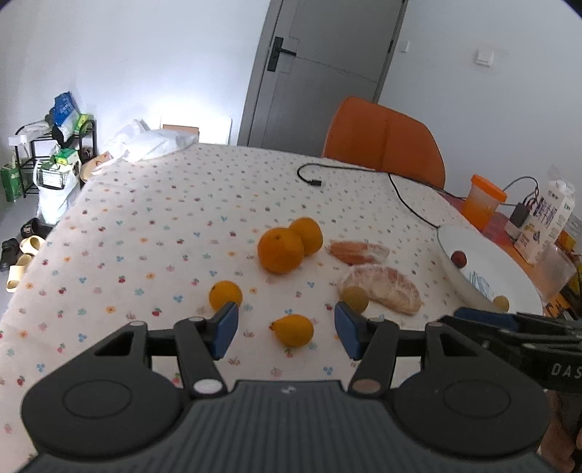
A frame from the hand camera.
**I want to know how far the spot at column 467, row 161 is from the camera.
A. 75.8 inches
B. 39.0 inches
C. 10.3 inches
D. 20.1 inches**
B

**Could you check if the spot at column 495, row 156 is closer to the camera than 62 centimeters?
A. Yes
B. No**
B

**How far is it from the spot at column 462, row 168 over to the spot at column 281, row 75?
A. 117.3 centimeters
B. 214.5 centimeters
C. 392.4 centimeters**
A

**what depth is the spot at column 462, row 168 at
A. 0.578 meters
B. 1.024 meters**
B

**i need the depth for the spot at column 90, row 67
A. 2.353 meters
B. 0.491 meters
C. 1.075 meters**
C

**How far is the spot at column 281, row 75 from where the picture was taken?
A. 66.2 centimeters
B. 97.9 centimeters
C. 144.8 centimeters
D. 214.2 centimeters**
C

